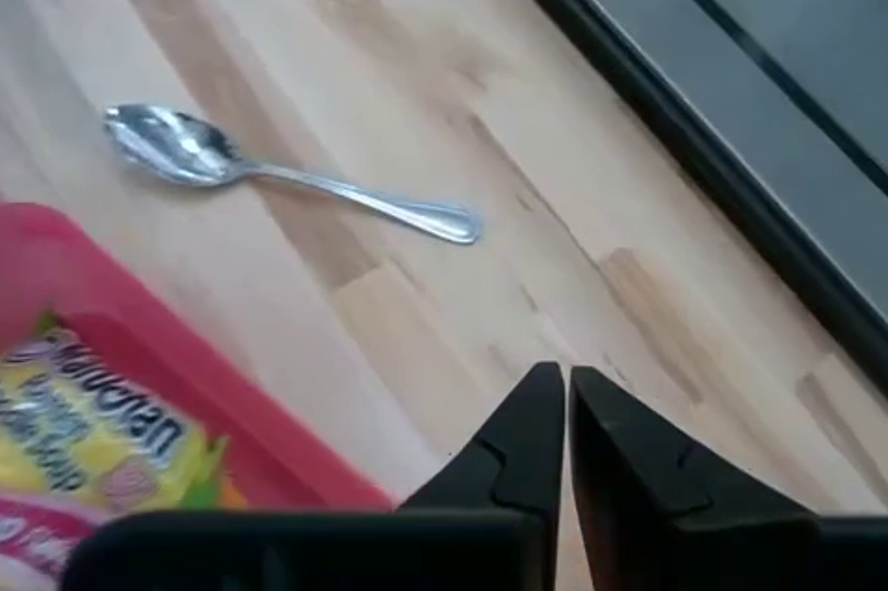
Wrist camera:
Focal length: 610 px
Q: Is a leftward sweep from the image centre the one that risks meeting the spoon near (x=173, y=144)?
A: yes
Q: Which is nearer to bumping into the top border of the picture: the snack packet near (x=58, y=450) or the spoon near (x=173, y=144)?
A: the spoon
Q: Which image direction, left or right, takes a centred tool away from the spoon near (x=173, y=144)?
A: right
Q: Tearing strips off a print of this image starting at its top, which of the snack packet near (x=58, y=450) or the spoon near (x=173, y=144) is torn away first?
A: the spoon
